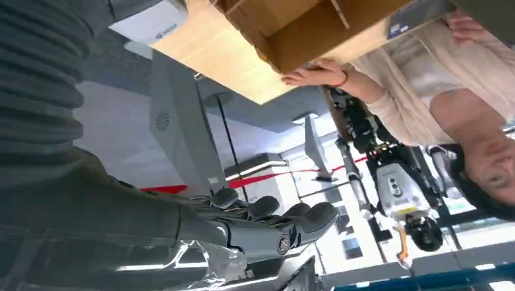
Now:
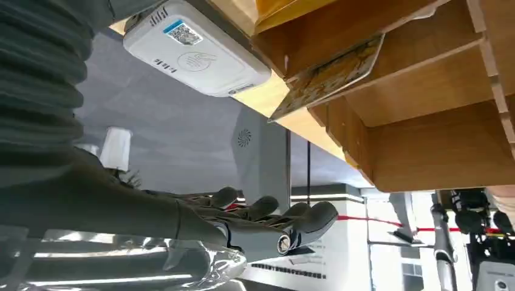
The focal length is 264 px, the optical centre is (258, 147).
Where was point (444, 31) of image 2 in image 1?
out of view
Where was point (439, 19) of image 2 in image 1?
out of view
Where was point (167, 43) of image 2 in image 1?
out of view
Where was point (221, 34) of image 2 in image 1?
out of view
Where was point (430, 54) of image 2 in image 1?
out of view
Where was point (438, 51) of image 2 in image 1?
out of view
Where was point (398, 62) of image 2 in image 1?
out of view
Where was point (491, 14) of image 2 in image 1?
out of view
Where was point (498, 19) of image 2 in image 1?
out of view
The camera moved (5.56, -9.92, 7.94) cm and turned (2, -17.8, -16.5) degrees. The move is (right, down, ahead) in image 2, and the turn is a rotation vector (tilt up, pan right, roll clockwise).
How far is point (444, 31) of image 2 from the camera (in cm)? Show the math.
Same point in image 1: out of view, so can't triangulate
Depth ≈ 12.6 cm
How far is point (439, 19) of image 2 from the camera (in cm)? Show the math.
Same point in image 1: out of view, so can't triangulate
Depth ≈ 12.8 cm
